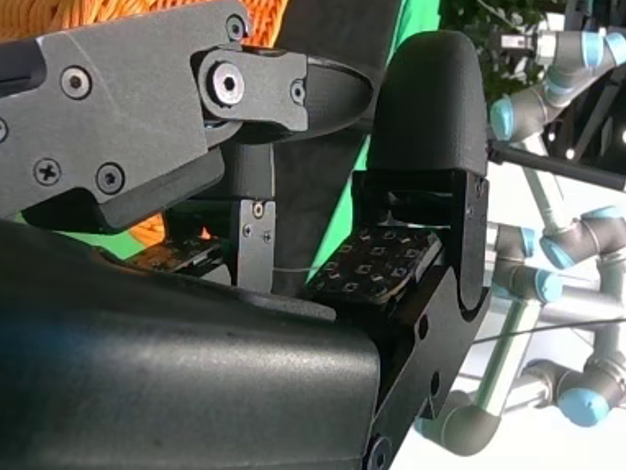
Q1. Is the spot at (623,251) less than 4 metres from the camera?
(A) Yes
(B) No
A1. A

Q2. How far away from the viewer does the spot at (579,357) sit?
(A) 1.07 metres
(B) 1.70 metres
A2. B

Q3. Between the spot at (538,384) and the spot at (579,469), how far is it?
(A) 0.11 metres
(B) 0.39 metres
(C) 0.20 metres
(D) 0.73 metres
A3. B

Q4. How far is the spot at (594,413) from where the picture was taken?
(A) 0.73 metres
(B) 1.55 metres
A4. B

